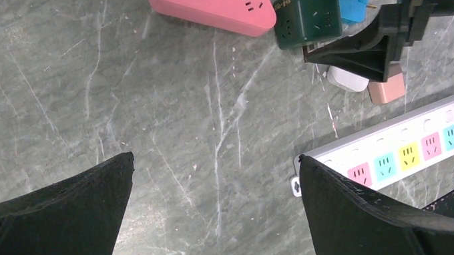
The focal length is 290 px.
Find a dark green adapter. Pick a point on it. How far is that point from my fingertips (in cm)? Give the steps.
Where the fingertips would meet: pixel (215, 159), depth ≈ 14.9 cm
Dark green adapter: pixel (307, 7), depth ≈ 29.9 cm
Forward = object depth - fingertip depth = 29.9 - 14.9 = 15.0 cm
Right of the fingertips ≈ 9.0 cm
Down from the fingertips ≈ -14.1 cm
Distance = √(forward² + right² + down²) = √(15.0² + 9.0² + (-14.1)²) = 22.5 cm
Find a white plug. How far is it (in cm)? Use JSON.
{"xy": [348, 81], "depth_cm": 36.9}
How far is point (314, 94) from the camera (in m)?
0.375
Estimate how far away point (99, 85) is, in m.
0.301
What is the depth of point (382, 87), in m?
0.376
